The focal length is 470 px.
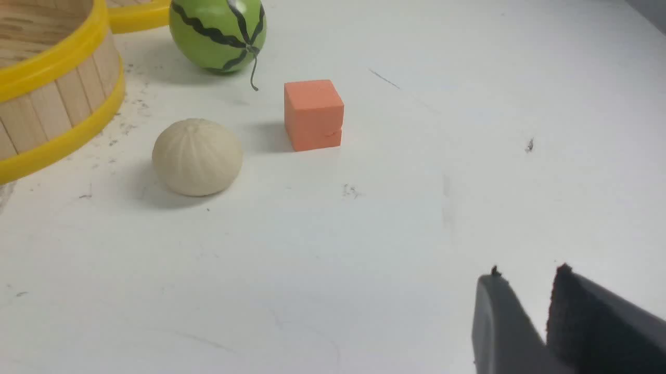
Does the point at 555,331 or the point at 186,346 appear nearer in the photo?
the point at 555,331

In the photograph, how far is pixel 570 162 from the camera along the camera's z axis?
324 mm

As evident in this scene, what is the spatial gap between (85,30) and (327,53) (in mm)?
193

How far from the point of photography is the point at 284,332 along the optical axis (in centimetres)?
22.0

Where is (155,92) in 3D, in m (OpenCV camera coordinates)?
(-0.143, -0.080, 0.364)

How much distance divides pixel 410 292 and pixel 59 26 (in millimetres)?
343

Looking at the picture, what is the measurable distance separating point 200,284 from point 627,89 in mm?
373

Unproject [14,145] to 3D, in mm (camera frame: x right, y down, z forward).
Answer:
(-191, -29, 275)

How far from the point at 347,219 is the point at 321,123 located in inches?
2.85

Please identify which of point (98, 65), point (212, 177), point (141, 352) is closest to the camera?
point (141, 352)

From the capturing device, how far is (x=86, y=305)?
0.753ft

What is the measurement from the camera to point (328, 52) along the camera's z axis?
1.385 feet

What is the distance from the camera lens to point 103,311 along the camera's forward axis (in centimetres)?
22.7

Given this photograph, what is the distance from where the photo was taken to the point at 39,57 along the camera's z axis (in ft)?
0.892

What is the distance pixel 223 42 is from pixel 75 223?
0.164m

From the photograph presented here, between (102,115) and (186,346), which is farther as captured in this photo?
(102,115)

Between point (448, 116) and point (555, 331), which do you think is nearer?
point (555, 331)

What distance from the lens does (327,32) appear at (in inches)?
17.73

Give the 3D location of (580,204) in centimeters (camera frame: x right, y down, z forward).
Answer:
(14.7, 0.5, 29.3)

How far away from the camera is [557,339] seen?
10.4cm

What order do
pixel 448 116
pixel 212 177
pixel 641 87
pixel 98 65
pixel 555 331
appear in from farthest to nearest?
pixel 641 87 → pixel 448 116 → pixel 98 65 → pixel 212 177 → pixel 555 331

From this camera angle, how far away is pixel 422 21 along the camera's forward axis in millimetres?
477

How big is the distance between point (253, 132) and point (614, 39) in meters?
0.370
